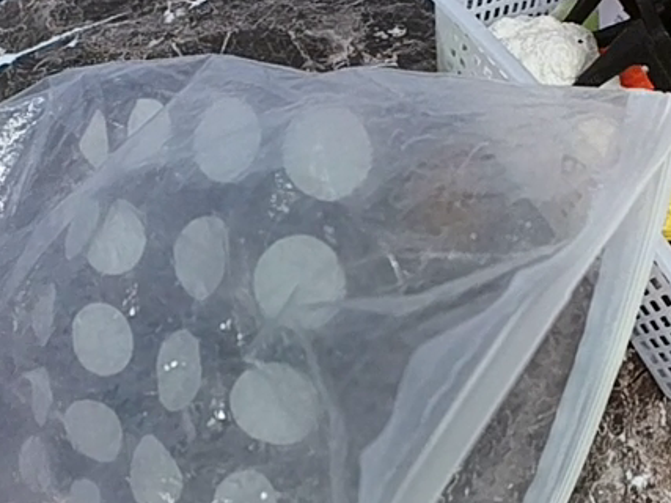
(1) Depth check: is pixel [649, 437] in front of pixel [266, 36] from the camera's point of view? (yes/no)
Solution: yes
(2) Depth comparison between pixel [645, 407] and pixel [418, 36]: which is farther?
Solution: pixel [418, 36]
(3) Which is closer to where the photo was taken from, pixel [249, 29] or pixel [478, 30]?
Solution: pixel [478, 30]
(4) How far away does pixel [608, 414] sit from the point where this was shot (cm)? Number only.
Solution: 28.9
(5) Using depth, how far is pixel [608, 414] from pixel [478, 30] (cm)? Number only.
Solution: 23.4
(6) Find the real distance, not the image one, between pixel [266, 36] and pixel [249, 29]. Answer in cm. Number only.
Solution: 1.6
